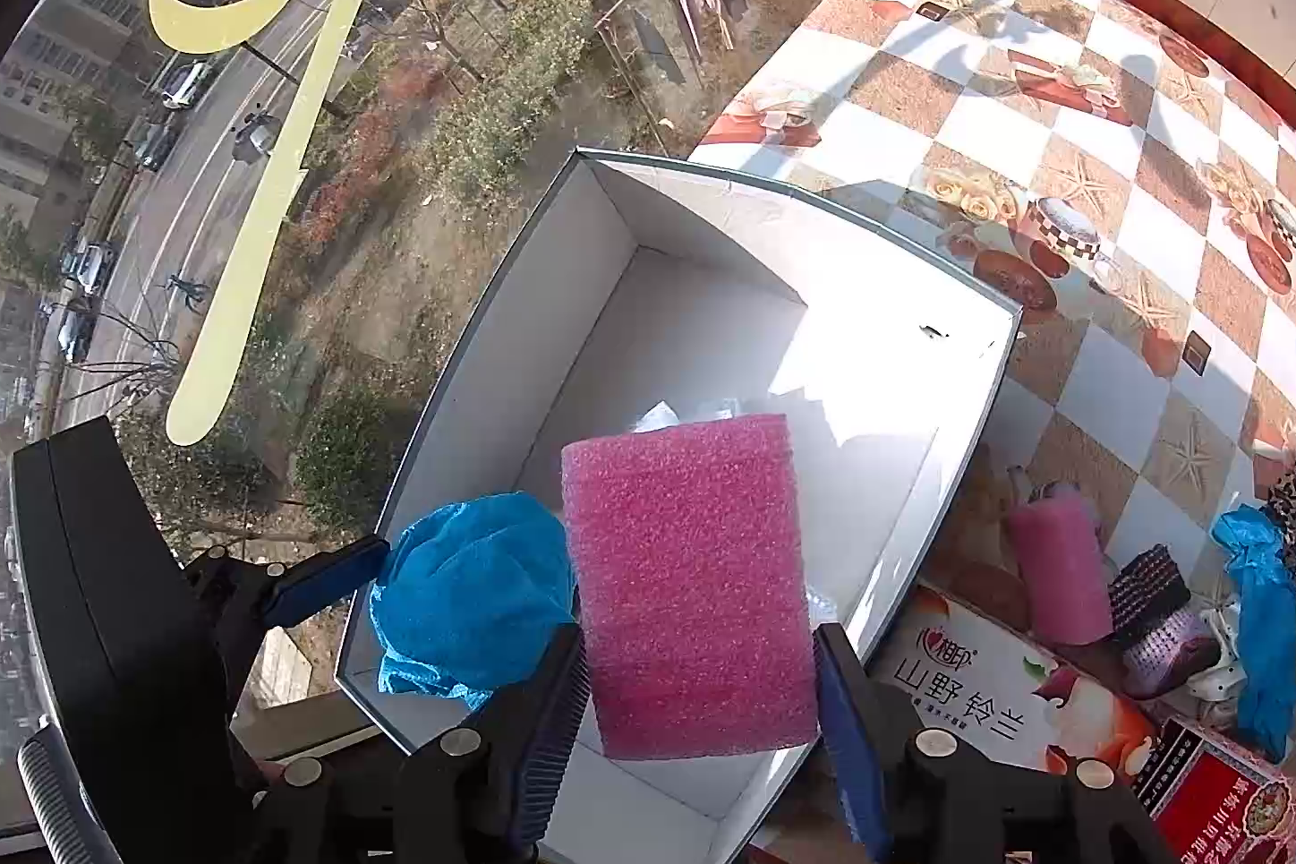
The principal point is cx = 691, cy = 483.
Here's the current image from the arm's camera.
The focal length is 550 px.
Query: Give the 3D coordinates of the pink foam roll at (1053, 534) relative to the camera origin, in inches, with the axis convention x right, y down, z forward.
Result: (6.2, 0.7, 8.3)
